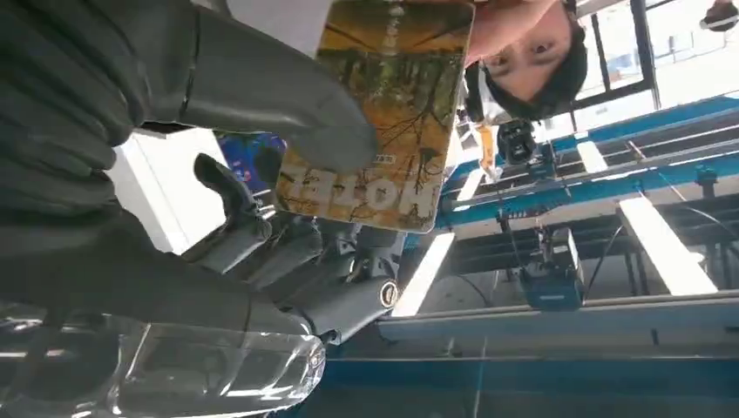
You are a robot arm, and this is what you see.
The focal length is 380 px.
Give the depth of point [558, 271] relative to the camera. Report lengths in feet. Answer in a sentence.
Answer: Looking through the camera, point [558, 271] is about 6.4 ft away.
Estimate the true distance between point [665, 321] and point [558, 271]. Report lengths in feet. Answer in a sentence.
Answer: As the crow flies, point [665, 321] to point [558, 271] is 1.9 ft.
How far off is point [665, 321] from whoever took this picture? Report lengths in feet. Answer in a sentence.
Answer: Point [665, 321] lies at roughly 6.2 ft from the camera.
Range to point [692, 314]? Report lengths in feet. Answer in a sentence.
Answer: Relative to the camera, point [692, 314] sits at a depth of 6.0 ft.
